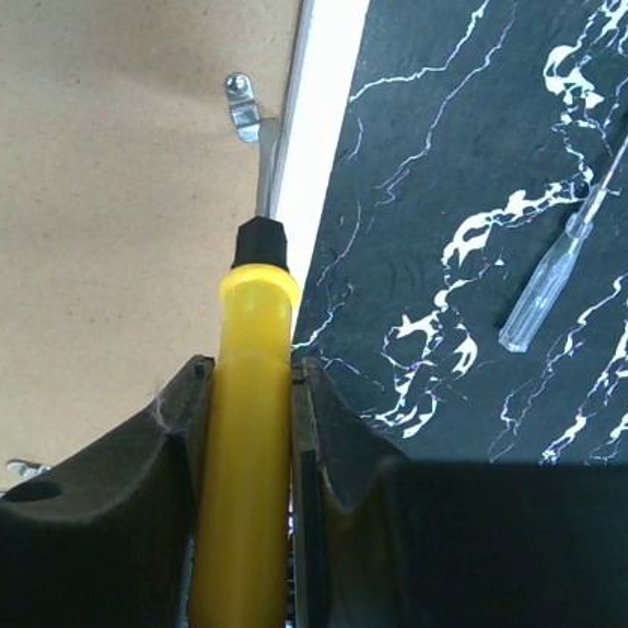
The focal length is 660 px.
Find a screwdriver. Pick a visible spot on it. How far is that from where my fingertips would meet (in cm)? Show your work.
Where the fingertips would meet: pixel (251, 370), depth ≈ 14.9 cm
Screwdriver: pixel (238, 598), depth ≈ 10.0 cm
Ahead = object depth - fingertip depth = 10.0 - 14.9 = -4.9 cm
Right of the fingertips ≈ 0.1 cm
Down from the fingertips ≈ 2.9 cm
Straight-line distance = √(ahead² + right² + down²) = √((-4.9)² + 0.1² + 2.9²) = 5.7 cm
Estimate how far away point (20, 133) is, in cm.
18.9
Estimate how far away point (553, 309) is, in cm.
30.4
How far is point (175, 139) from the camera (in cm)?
20.0
